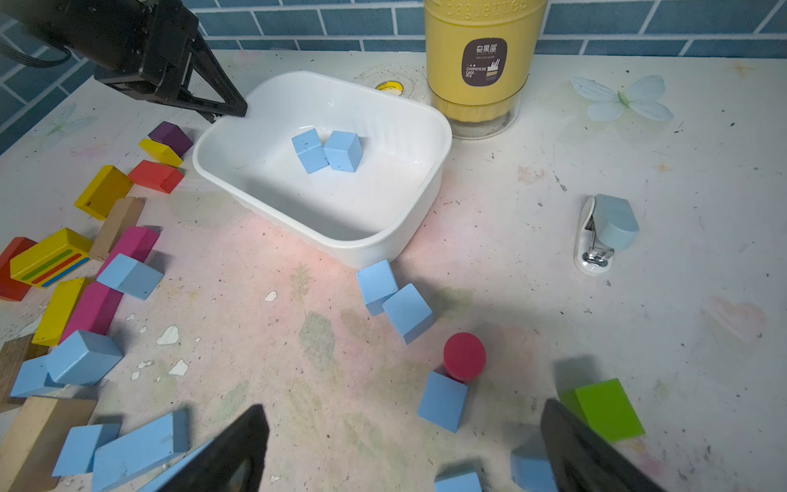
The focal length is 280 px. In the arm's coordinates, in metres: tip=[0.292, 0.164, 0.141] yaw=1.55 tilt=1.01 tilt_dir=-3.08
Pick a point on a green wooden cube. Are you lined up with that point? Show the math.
Green wooden cube: pixel (599, 404)
Going straight down, the gripper lands at: (421, 424)
Offset right in the picture ≈ 0.115 m
Offset up in the picture ≈ 0.010 m
Picture right, in the arm's axes = (cos(yaw), sin(yaw)) = (cos(1.55), sin(1.55)) = (0.021, 1.000)
Picture up, in the arm's axes = (-sin(yaw), cos(yaw)) = (-1.000, 0.021)
Move = offset right × picture right + offset up × picture up = 0.115 × (0.021, 1.000) + 0.010 × (-1.000, 0.021) = (-0.008, 0.115) m
Target = tip + move = (0.292, 0.164) + (-0.008, 0.115) = (0.284, 0.279) m
Length of the move = √((-0.008)² + 0.115²) = 0.115 m
Lined up (within 0.02 m)? 0.115 ≥ 0.02, so no
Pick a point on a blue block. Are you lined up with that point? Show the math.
Blue block: pixel (157, 443)
Going straight down, the gripper lands at: (421, 424)
Offset right in the picture ≈ -0.202 m
Offset up in the picture ≈ -0.014 m
Picture right, in the arm's axes = (cos(yaw), sin(yaw)) = (cos(1.55), sin(1.55)) = (0.021, 1.000)
Picture up, in the arm's axes = (-sin(yaw), cos(yaw)) = (-1.000, 0.021)
Move = offset right × picture right + offset up × picture up = -0.202 × (0.021, 1.000) + (-0.014) × (-1.000, 0.021) = (0.010, -0.202) m
Target = tip + move = (0.292, 0.164) + (0.010, -0.202) = (0.302, -0.038) m
Length of the move = √(0.010² + (-0.202)²) = 0.202 m
Lined up (within 0.02 m)? 0.202 ≥ 0.02, so no
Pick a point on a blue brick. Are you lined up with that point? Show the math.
Blue brick: pixel (408, 311)
Going straight down, the gripper lands at: (421, 424)
Offset right in the picture ≈ -0.006 m
Offset up in the picture ≈ 0.070 m
Picture right, in the arm's axes = (cos(yaw), sin(yaw)) = (cos(1.55), sin(1.55)) = (0.021, 1.000)
Picture up, in the arm's axes = (-sin(yaw), cos(yaw)) = (-1.000, 0.021)
Move = offset right × picture right + offset up × picture up = -0.006 × (0.021, 1.000) + 0.070 × (-1.000, 0.021) = (-0.070, -0.005) m
Target = tip + move = (0.292, 0.164) + (-0.070, -0.005) = (0.222, 0.159) m
Length of the move = √((-0.070)² + (-0.005)²) = 0.070 m
Lined up (within 0.02 m)? 0.070 ≥ 0.02, so no
